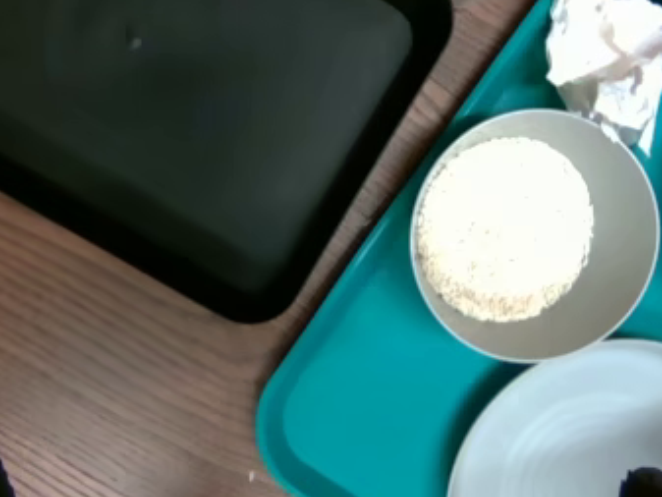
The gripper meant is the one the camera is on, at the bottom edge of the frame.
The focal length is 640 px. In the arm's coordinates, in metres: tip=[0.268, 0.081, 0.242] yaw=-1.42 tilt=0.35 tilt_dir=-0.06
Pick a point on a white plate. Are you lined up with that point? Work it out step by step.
White plate: pixel (625, 405)
Going straight down, the gripper lands at: (277, 275)
Offset right in the picture ≈ 0.196 m
Offset up in the picture ≈ -0.072 m
Picture right, in the arm's axes = (cos(yaw), sin(yaw)) = (cos(-1.42), sin(-1.42)) = (0.150, -0.989)
Picture up, in the arm's axes = (-sin(yaw), cos(yaw)) = (0.989, 0.150)
Move = offset right × picture right + offset up × picture up = 0.196 × (0.150, -0.989) + (-0.072) × (0.989, 0.150) = (-0.042, -0.205) m
Goal = tip + move = (0.268, 0.081) + (-0.042, -0.205) = (0.226, -0.124) m
Length of the move = √((-0.042)² + (-0.205)²) = 0.209 m
Lined up (within 0.02 m)? 0.209 ≥ 0.02, so no
